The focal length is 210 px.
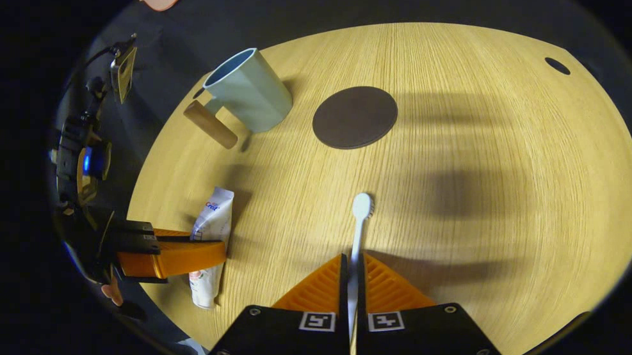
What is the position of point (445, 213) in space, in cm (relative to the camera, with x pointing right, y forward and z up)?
(9.4, 12.8, -3.1)

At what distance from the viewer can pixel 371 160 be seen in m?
0.17

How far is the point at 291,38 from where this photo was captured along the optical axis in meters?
0.39

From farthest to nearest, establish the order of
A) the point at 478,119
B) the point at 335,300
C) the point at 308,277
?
the point at 478,119 → the point at 308,277 → the point at 335,300

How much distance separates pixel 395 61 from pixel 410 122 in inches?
4.94

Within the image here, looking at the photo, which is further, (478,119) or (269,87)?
(269,87)

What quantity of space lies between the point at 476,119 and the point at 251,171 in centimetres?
24.4

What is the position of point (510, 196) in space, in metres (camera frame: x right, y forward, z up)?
(0.148, 0.106, -0.019)

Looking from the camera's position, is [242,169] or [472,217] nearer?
[472,217]

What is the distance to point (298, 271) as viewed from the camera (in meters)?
0.16

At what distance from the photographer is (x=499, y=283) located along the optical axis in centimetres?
8.4

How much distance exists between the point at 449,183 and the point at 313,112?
0.552ft

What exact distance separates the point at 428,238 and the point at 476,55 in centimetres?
28.1

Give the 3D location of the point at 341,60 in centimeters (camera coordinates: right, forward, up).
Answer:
(3.1, 26.1, 19.8)

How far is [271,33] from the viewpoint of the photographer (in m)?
0.38

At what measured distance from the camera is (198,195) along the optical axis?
259 mm

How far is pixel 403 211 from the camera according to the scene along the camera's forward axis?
143 mm

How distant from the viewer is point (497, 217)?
0.348 feet

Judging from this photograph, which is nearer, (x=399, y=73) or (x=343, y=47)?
(x=399, y=73)

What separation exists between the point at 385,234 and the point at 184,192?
297 mm

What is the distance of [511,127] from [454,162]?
8.2 centimetres

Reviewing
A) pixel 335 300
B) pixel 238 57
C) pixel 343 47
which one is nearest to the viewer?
pixel 335 300

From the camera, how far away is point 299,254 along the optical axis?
163 mm
